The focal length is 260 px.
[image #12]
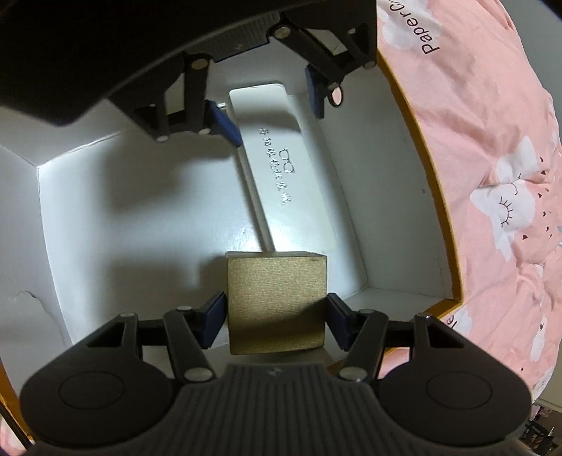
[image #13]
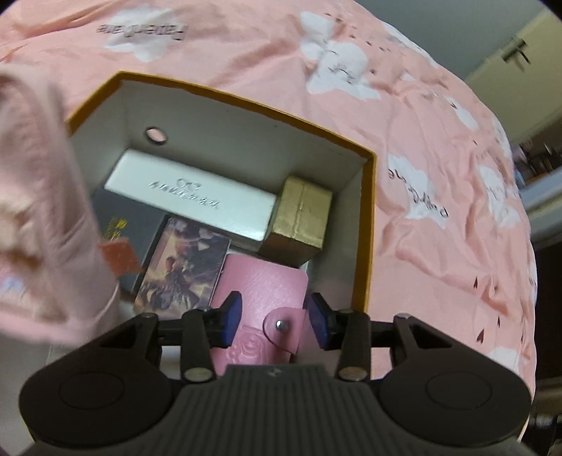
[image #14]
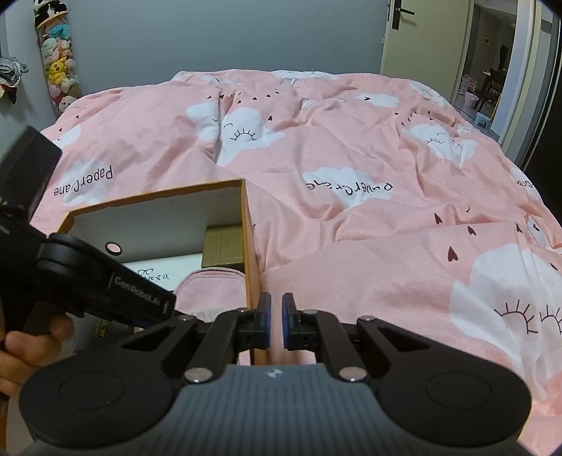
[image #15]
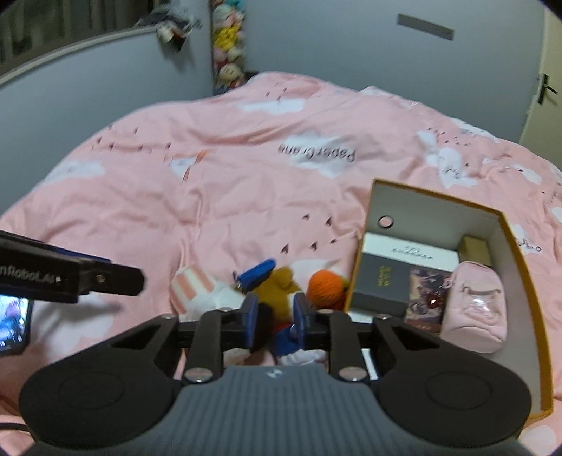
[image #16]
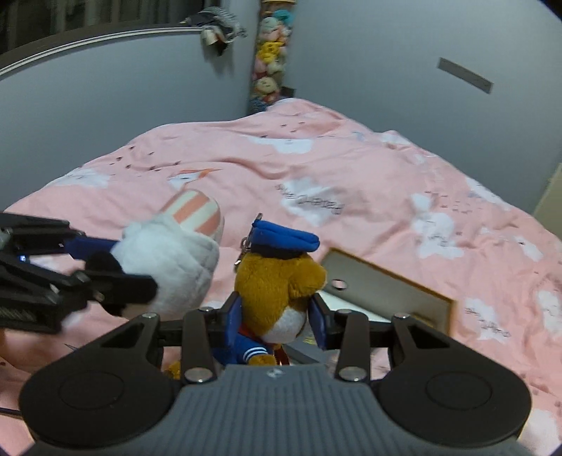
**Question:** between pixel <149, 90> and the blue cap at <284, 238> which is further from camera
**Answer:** Pixel <149, 90>.

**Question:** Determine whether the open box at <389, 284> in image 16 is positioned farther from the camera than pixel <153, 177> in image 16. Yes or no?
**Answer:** No.

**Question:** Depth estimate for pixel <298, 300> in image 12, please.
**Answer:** 12.2cm.

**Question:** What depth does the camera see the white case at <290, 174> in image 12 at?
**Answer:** 21.6cm.

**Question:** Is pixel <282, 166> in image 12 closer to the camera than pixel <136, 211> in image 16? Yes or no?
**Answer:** Yes.

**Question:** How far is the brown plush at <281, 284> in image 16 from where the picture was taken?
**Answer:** 12.5cm.

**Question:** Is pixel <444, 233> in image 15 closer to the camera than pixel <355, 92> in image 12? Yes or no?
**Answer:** No.

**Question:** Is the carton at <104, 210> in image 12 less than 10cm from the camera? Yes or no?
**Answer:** No.

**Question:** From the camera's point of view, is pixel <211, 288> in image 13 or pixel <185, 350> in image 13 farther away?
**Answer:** Pixel <211, 288> in image 13.

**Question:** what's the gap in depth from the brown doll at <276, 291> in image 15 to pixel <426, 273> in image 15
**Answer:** 8.4cm.

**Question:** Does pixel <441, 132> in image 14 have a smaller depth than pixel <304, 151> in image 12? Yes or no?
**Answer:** No.

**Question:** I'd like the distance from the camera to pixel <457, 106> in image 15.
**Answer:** 146.9cm.

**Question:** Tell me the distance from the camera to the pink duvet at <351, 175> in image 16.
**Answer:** 59.7cm.

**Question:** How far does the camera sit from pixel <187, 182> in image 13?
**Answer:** 22.9cm.

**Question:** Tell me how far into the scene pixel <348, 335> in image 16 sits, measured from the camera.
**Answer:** 7.7cm.

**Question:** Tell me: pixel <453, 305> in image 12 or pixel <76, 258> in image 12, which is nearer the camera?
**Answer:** Pixel <453, 305> in image 12.

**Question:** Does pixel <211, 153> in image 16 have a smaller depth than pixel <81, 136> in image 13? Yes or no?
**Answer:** No.

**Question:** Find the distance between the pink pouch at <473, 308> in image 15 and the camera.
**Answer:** 23.9cm.

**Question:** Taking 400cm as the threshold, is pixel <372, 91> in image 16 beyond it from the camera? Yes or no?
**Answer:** No.

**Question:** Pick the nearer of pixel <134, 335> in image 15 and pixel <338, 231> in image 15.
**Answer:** Pixel <134, 335> in image 15.

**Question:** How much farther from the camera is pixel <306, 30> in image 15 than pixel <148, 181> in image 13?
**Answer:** 134.0cm.

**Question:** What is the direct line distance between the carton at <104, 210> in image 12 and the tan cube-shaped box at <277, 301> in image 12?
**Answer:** 17.2cm.

